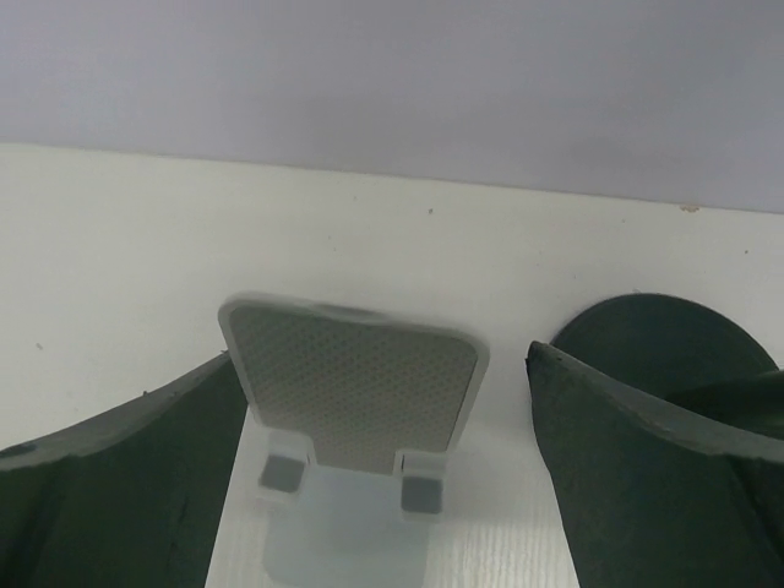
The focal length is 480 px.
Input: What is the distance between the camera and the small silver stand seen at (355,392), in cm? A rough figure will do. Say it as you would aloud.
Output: thirteen centimetres
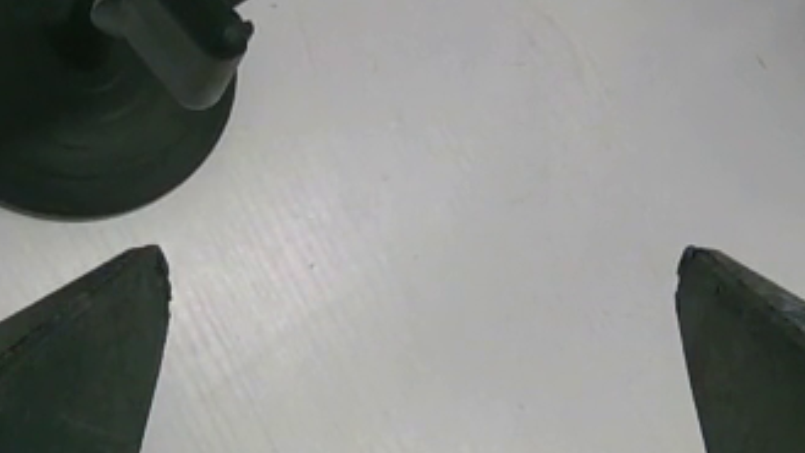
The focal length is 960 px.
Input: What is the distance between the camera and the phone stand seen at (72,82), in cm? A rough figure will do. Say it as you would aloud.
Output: thirty-two centimetres
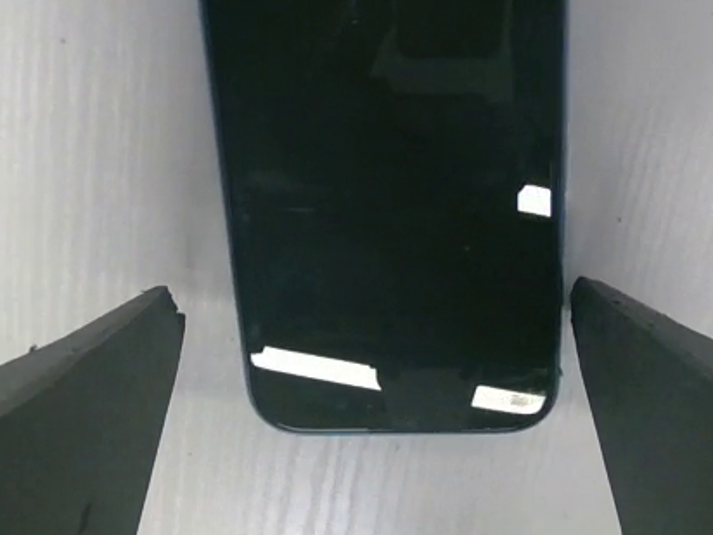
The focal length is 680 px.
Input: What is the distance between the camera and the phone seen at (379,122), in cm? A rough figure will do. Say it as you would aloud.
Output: fourteen centimetres
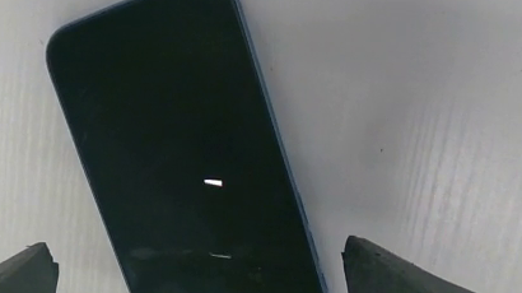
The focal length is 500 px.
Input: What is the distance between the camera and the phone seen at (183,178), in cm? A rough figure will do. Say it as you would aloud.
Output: eighteen centimetres
